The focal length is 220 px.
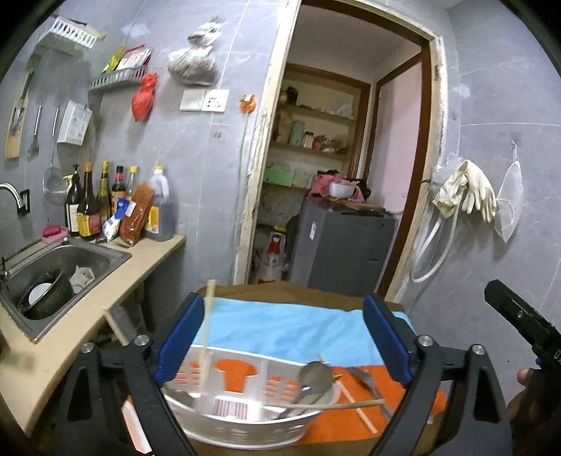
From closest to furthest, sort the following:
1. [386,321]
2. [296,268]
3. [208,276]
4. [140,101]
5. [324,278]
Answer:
[386,321], [140,101], [208,276], [324,278], [296,268]

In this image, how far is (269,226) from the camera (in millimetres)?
2072

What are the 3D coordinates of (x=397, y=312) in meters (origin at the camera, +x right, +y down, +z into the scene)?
(0.289, 0.189, 0.462)

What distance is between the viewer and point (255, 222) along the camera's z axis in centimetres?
80.2

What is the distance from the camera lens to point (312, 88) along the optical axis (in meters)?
1.738

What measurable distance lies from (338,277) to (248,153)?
35.35 inches

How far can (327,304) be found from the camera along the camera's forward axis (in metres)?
0.474

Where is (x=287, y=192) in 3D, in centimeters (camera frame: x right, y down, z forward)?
(5.2, -42.0, 200.9)

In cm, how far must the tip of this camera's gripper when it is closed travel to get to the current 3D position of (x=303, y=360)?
26.7

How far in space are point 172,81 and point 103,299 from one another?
0.753 m

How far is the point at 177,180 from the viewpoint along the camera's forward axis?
693 mm

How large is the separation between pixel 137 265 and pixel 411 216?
105.1 centimetres

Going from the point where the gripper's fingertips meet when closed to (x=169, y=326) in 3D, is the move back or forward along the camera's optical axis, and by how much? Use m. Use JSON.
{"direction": "back", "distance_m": 0.052}

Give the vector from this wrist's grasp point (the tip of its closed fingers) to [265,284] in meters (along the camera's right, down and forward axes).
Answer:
(-0.039, 0.083, 0.392)

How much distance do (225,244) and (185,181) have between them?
0.276m

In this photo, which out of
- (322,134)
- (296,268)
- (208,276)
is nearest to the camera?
(208,276)

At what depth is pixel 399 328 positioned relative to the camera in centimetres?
7.7

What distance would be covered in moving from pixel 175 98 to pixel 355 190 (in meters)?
1.229

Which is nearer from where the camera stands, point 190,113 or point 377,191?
point 190,113

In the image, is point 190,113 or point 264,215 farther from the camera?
point 264,215

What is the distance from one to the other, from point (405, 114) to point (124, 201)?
5.453 feet

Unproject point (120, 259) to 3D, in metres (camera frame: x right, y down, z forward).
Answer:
(-0.466, 0.065, 0.491)

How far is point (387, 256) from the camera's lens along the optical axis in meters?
1.247

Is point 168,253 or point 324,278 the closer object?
point 168,253

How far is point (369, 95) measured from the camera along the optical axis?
5.369ft

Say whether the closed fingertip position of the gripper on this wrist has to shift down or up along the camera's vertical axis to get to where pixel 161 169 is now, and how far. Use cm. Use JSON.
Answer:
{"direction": "up", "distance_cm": 26.3}

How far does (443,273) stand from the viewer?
2.381 ft
